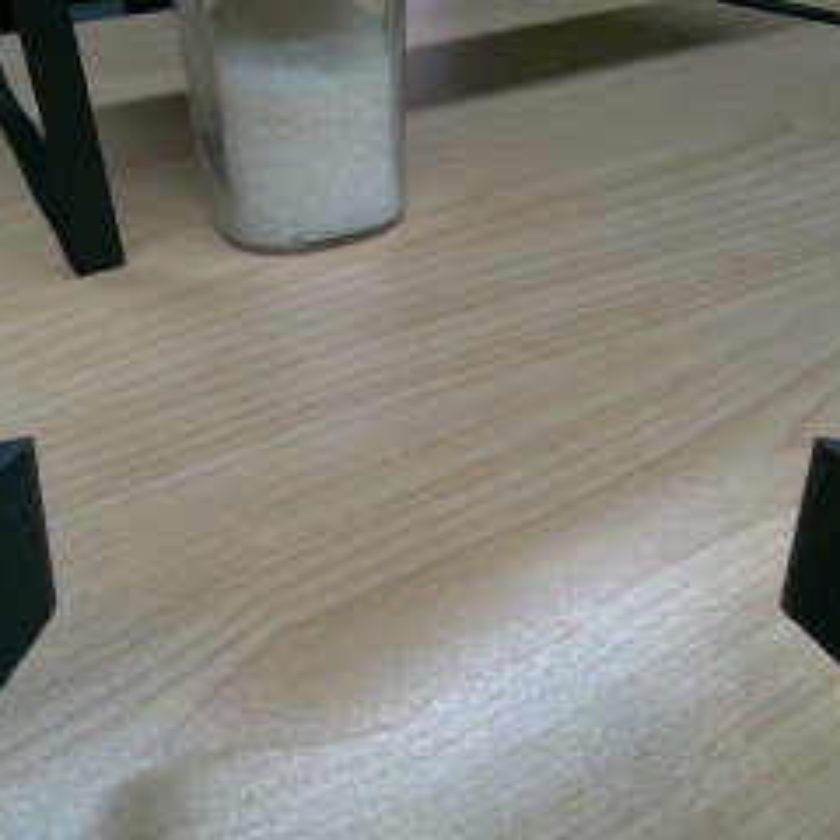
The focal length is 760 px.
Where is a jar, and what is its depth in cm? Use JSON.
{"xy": [292, 61], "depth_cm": 25.6}
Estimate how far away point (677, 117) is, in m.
0.385
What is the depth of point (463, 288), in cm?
26.6
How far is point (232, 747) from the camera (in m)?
0.144
